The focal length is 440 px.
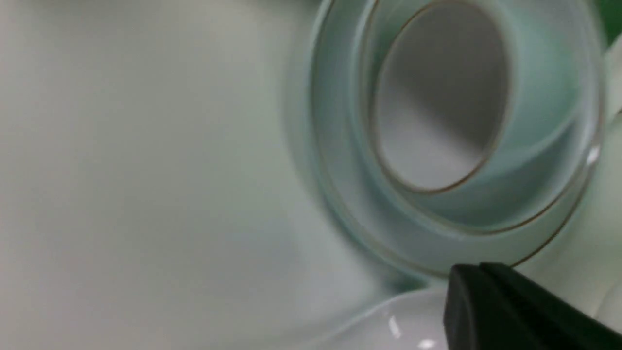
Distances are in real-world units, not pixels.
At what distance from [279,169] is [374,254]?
0.225 ft

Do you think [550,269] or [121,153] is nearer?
[121,153]

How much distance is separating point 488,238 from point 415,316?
0.191 feet

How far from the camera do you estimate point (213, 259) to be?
0.214 m

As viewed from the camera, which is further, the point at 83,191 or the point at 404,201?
the point at 404,201

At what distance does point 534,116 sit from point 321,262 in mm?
150

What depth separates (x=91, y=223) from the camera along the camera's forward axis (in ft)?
0.655

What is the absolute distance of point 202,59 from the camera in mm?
215

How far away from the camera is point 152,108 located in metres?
0.208

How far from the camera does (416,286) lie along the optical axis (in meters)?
0.240

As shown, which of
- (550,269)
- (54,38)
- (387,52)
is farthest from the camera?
(550,269)

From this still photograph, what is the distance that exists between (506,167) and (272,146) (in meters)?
0.135

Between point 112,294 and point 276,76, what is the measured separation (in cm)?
13.0

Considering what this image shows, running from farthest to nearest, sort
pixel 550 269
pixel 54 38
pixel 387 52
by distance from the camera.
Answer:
pixel 550 269 → pixel 387 52 → pixel 54 38

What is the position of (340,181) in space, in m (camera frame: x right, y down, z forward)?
(0.010, -0.001, 0.219)

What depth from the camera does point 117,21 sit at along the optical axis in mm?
204

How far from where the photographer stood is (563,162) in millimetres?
254

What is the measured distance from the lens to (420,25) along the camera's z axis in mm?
240

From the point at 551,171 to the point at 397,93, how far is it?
0.102 meters

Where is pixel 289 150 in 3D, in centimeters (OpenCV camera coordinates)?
(-1.6, -1.7, 22.6)

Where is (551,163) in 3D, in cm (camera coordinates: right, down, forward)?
(13.3, -1.1, 25.5)

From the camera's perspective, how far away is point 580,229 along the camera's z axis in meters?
0.275

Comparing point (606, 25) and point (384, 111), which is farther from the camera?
point (606, 25)
